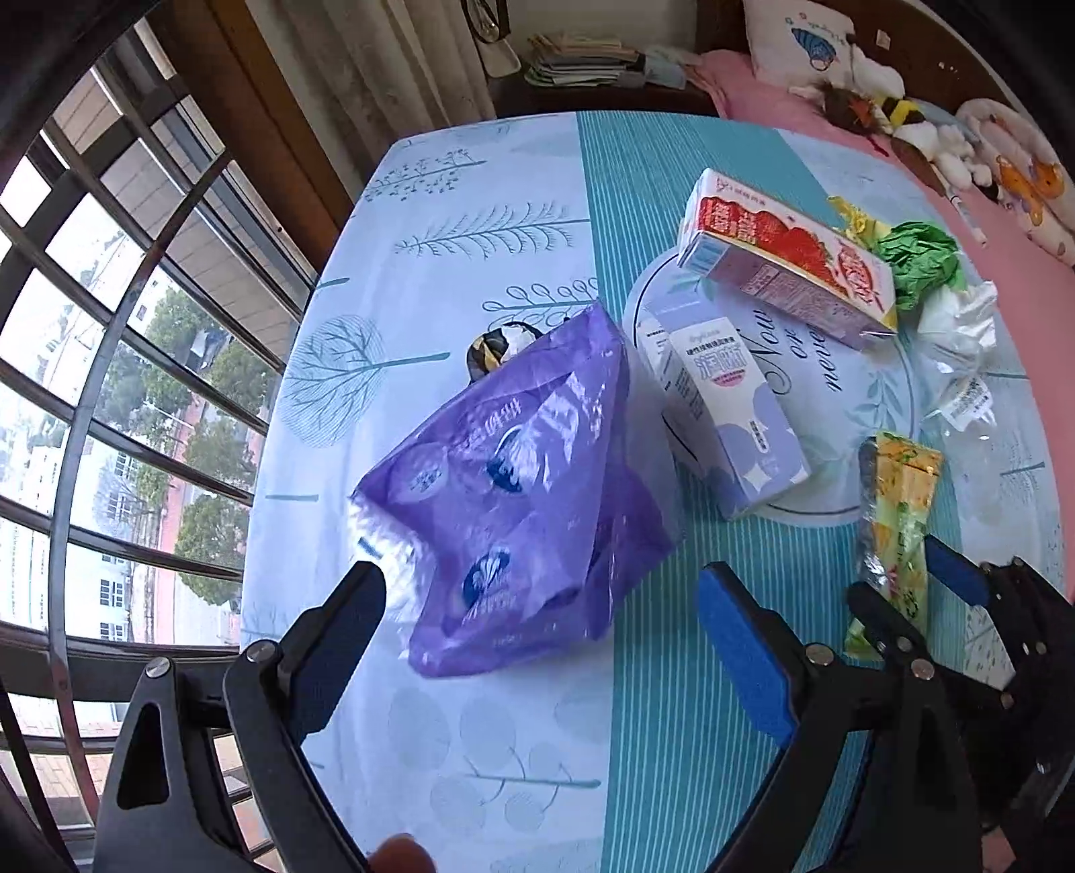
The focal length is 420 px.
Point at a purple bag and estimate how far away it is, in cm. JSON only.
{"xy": [525, 504], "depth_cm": 13.7}
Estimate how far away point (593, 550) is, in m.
0.134
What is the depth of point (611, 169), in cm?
28.1
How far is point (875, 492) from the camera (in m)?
0.157
